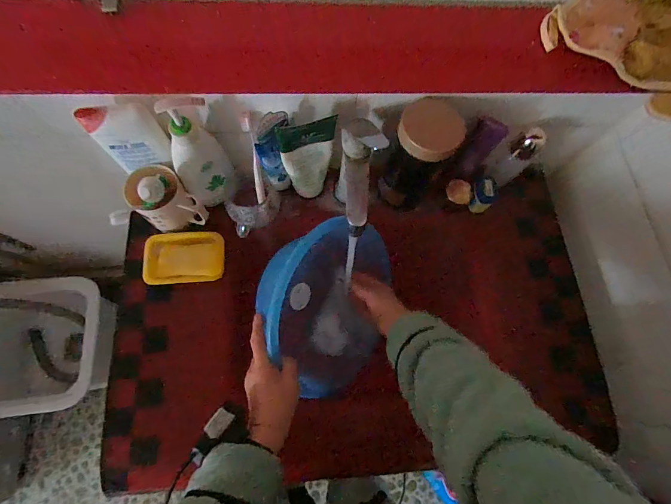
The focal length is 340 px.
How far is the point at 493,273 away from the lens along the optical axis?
2.120 ft

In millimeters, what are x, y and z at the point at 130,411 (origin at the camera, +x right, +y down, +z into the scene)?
(-314, 244, 526)

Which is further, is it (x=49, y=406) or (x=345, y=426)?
(x=49, y=406)

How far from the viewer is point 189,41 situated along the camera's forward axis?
13.36 inches

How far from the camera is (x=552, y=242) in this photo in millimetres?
624

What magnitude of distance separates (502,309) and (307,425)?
1.345ft

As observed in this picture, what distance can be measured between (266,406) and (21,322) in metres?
1.004

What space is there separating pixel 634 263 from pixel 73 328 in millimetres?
1468

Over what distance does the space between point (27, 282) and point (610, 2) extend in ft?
4.521

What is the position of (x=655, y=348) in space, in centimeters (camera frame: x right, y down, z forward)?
(51.1, 15.4, 54.9)

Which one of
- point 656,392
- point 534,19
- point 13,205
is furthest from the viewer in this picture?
point 13,205

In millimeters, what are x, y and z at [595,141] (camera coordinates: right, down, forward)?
(465, -197, 613)

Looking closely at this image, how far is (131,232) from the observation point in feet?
2.035

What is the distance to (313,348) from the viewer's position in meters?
0.622

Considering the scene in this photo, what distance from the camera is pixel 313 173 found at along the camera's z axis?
58.6 cm

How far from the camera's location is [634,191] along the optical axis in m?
0.562

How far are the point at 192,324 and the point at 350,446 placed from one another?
1.111 feet

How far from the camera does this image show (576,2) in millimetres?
358

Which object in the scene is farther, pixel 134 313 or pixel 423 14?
pixel 134 313

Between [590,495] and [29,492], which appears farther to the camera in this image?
[29,492]

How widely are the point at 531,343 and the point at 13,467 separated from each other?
162.0 centimetres

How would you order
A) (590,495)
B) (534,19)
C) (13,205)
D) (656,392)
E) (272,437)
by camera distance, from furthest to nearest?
(13,205), (656,392), (272,437), (534,19), (590,495)

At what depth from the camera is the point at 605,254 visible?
625 mm
